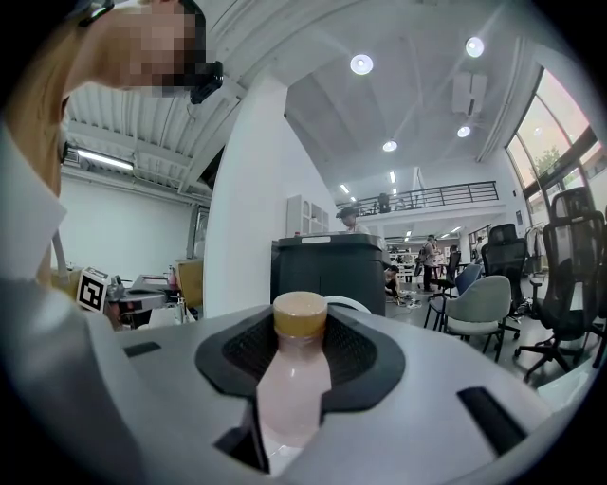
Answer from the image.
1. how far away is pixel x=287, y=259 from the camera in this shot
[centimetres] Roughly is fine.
Pixel x=287, y=259 sits about 72 centimetres away.
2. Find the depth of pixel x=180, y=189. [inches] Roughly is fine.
About 100 inches from the camera.
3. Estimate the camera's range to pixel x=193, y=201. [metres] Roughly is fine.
It's roughly 2.99 metres from the lens.
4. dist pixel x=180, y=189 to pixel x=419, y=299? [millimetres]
Roughly 5884 millimetres.
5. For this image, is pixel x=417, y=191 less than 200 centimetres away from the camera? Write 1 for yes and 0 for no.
0
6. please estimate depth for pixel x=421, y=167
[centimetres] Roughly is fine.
Approximately 414 centimetres.
